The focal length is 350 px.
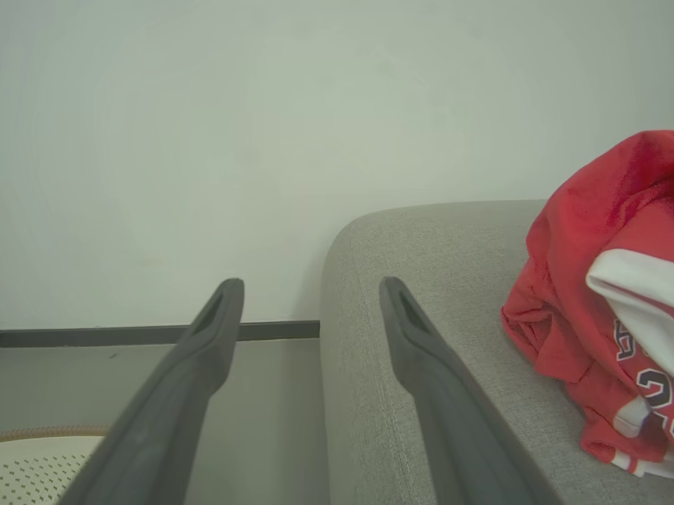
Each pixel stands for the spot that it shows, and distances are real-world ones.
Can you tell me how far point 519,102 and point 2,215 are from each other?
0.835 metres

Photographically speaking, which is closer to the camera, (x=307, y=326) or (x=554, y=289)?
(x=554, y=289)

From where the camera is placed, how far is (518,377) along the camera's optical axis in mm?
225

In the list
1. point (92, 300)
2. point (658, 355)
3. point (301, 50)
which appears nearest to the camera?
point (658, 355)

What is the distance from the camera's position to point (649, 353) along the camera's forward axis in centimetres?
15.2

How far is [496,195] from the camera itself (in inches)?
22.18

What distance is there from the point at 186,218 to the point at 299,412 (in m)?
0.387

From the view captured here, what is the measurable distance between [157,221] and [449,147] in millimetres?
481

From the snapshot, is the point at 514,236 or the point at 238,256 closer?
the point at 514,236

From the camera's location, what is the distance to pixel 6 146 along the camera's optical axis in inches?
19.84

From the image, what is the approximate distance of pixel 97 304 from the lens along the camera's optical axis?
26.26 inches

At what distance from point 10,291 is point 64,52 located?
48.5 cm

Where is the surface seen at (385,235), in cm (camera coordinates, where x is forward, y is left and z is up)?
(42.3, -5.9, 2.0)

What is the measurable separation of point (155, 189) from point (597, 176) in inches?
22.17

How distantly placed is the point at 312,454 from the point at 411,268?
367 millimetres

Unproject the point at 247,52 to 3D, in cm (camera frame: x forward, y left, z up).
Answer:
(45.8, 11.5, 25.6)

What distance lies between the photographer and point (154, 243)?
60.0 cm

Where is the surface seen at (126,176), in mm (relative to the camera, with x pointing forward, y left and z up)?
(537, 329, 119)

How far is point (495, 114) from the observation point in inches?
19.68

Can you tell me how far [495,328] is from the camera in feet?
0.867

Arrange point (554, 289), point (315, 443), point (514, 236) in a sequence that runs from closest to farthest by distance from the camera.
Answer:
point (554, 289)
point (514, 236)
point (315, 443)

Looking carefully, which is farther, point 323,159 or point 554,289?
point 323,159

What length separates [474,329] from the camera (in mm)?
266
